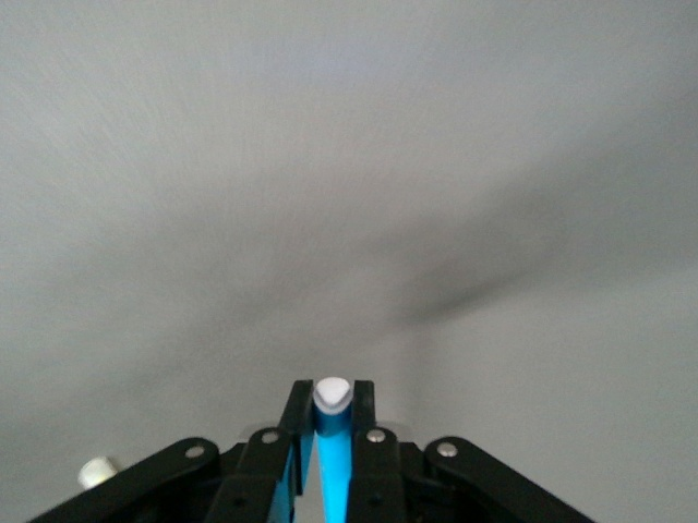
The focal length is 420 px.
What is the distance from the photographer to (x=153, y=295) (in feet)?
0.693

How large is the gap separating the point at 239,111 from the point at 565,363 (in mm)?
208

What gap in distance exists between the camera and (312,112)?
173 mm

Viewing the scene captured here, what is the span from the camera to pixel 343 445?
145mm

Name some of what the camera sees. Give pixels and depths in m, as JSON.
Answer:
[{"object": "blue marker", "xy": [333, 464], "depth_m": 0.149}]

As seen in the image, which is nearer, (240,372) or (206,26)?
(206,26)

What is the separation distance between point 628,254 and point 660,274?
22 mm

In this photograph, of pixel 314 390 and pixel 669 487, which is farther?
pixel 669 487

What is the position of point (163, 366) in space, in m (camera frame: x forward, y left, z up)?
(0.231, 0.104, -0.057)

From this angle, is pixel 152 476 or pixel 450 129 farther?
pixel 450 129

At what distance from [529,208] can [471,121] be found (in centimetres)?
4.9

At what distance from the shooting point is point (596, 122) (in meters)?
0.174

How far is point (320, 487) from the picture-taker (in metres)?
0.273

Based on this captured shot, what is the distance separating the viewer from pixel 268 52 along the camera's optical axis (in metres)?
0.163

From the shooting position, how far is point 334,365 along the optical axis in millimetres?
230

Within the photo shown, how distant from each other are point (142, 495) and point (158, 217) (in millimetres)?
130

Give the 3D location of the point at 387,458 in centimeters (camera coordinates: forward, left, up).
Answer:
(10.8, -0.9, -5.0)

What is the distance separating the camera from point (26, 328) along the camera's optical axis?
220mm
